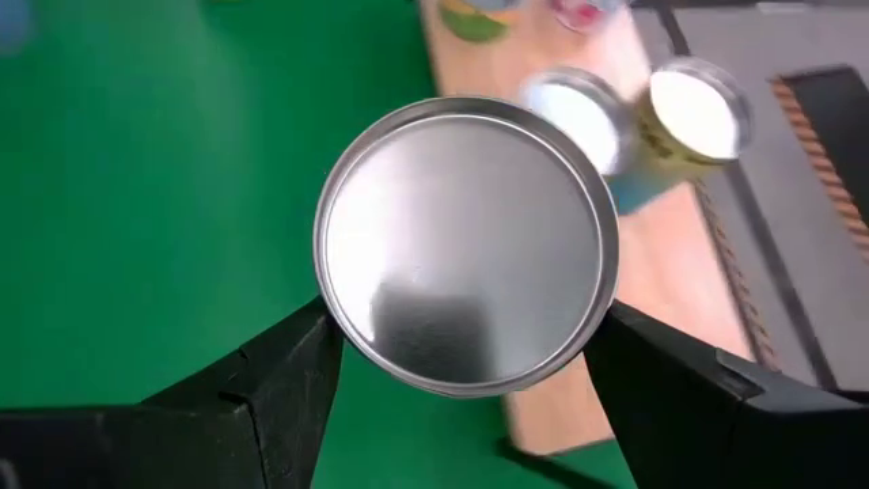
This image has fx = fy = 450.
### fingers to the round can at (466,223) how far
0.025 meters.

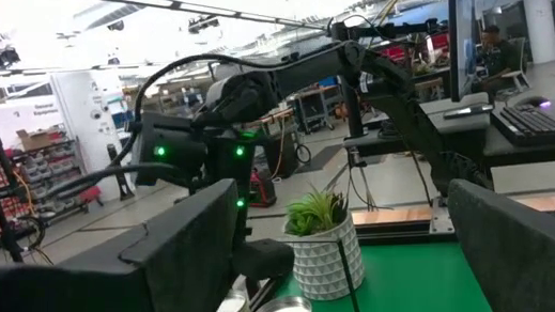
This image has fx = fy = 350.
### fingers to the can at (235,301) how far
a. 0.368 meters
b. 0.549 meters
a. 0.368 meters

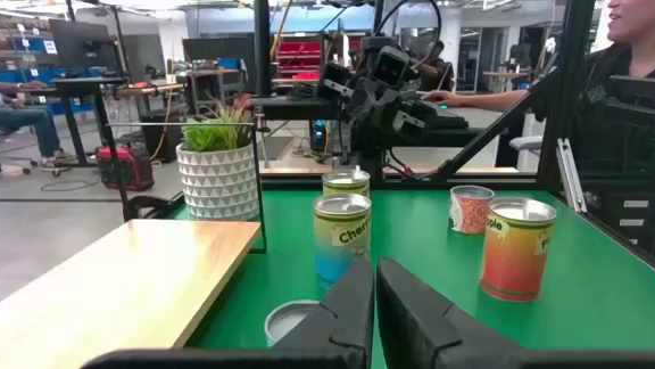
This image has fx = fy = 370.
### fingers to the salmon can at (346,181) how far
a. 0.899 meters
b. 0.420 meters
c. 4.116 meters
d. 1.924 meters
b. 0.420 meters

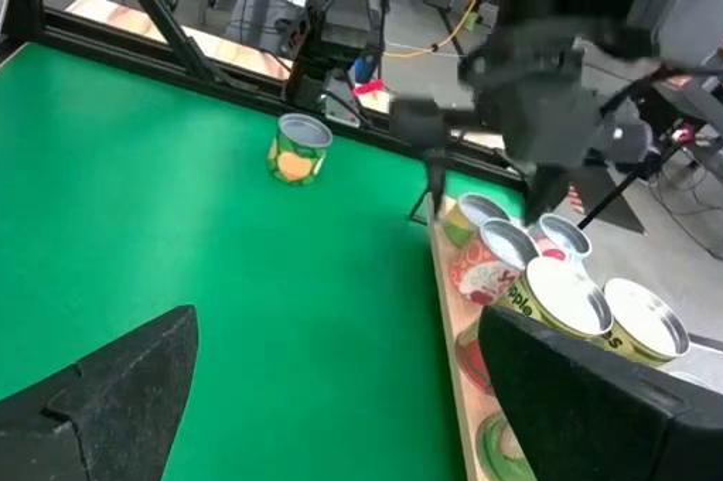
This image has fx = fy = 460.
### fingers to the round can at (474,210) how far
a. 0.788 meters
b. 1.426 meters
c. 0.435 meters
c. 0.435 meters

